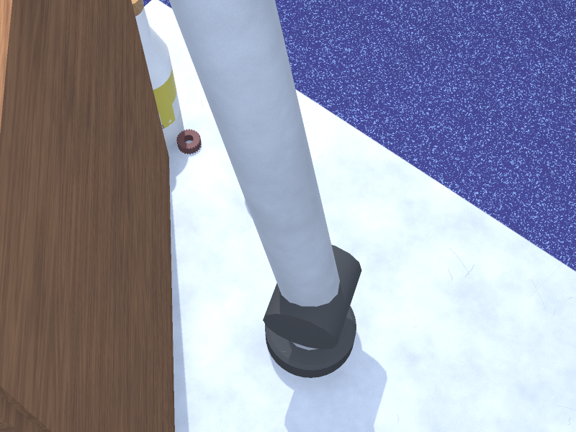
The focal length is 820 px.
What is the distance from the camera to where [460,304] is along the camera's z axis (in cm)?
88.8

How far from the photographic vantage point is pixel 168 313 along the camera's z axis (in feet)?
2.783

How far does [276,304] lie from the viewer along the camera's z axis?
739 millimetres

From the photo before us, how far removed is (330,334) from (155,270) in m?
0.173

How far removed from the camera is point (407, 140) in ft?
6.277

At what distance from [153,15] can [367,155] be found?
13.54 inches

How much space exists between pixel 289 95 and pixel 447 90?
5.076ft

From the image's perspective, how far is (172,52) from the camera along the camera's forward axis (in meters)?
1.044

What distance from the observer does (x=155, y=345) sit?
0.723 metres

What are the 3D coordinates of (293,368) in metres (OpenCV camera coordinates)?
(0.005, 0.153, 0.829)

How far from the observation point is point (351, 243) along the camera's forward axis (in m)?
0.922

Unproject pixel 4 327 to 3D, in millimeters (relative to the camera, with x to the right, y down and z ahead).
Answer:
(-105, 42, 305)

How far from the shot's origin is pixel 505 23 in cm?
207.4

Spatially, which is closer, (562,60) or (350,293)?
(350,293)

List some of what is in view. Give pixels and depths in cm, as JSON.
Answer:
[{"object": "gear", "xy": [189, 137], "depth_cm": 97.7}]

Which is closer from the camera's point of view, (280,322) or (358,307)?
(280,322)

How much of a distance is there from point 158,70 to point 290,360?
1.077 feet
